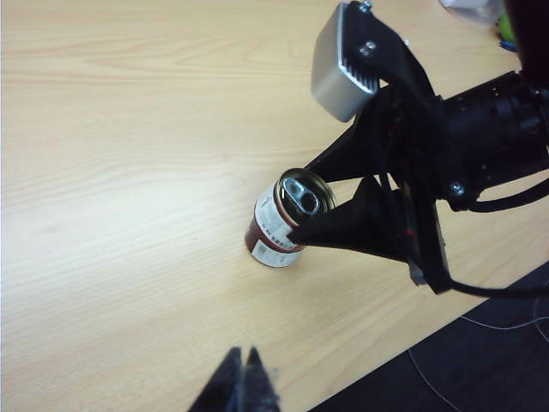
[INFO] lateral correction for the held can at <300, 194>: Right.
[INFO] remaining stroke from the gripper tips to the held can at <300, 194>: 0.204m.
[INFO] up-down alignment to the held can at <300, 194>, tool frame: Down: 0.058m.
